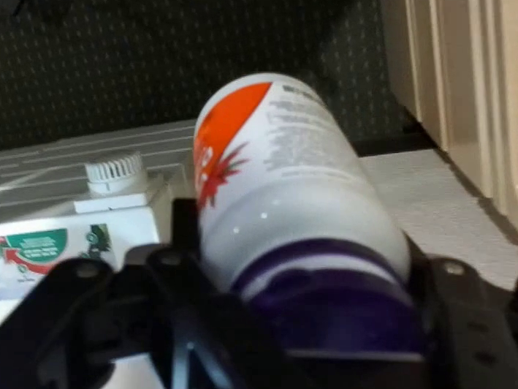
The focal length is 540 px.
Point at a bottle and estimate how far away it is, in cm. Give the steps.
Location: (302, 238)
Endpoints: (200, 233), (383, 206)
Apparent size = √((383 − 200)² + (233 − 206)²) = 185 px
Actual size ≈ 4.5 cm
Distance = focal length × actual size ÷ apparent size = 540 × 4.5 ÷ 185 = 13.1 cm
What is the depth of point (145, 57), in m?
1.12
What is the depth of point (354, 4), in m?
0.99
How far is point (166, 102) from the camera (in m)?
1.15
